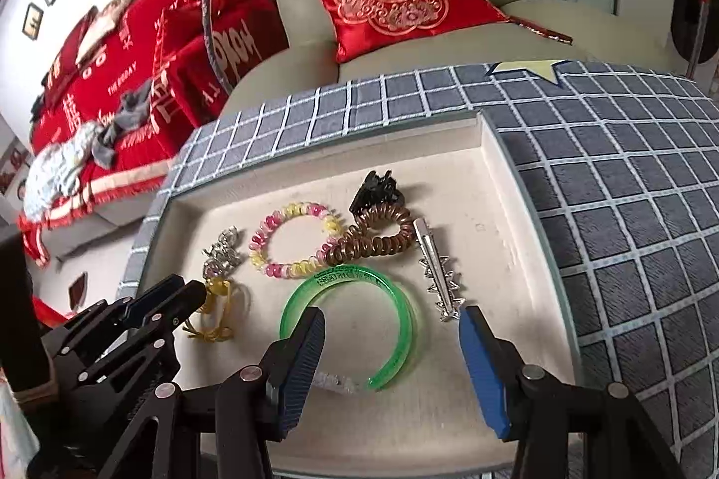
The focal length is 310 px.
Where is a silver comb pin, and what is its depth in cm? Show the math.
Pixel: (444, 284)
Edge pixels: (419, 217), (454, 319)
Size in pixels = sqrt((454 - 419)^2 + (319 - 217)^2) = 108 px
Actual size: about 6.4 cm
Depth = focal length * actual size / size in pixels = 310 * 6.4 / 108 = 18.4 cm
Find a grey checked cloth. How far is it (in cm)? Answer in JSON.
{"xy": [610, 190], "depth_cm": 18.0}
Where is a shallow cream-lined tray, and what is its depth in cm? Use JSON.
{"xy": [422, 426], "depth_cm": 13.3}
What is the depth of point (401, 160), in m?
0.231
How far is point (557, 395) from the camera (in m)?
0.064
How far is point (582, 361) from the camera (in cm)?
13.1
